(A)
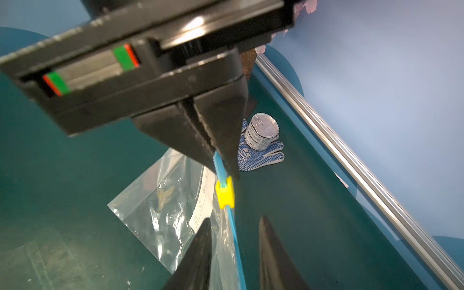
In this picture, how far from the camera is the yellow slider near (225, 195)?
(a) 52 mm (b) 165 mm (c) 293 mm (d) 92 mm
(d)

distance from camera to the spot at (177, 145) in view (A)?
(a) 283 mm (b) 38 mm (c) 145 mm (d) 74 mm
(d)

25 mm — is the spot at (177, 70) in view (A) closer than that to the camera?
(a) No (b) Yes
(a)

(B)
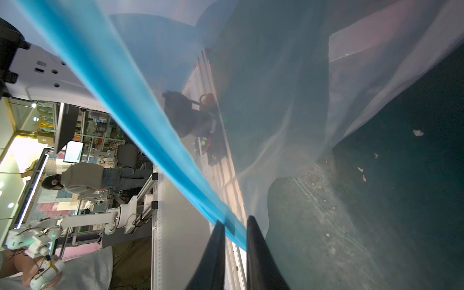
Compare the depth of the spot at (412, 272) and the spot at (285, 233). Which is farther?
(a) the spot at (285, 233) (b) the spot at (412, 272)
(a)

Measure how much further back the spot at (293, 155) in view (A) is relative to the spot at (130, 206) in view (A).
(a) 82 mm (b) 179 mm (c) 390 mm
(b)

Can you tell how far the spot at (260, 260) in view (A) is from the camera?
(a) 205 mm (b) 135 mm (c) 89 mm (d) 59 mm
(c)

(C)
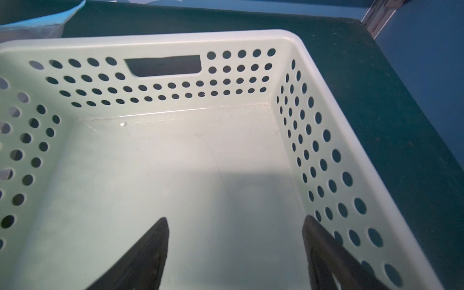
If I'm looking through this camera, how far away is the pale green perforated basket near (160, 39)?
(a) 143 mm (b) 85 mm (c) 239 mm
(a)

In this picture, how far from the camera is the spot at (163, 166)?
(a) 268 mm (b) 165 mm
(b)

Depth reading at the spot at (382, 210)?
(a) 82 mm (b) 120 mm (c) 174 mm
(a)

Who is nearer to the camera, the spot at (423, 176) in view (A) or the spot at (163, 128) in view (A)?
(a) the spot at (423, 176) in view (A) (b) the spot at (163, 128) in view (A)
(b)

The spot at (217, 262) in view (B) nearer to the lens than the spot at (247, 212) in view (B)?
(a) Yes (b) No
(a)

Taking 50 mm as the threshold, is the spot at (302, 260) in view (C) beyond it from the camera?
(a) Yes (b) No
(a)

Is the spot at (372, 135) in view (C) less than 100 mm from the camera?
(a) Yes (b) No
(b)

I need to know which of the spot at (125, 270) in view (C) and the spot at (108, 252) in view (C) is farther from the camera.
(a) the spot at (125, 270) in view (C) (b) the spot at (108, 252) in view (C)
(b)

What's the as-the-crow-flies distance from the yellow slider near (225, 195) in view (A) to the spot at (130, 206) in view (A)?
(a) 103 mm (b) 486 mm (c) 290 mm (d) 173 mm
(c)

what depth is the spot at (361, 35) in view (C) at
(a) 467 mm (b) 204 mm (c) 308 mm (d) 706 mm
(c)

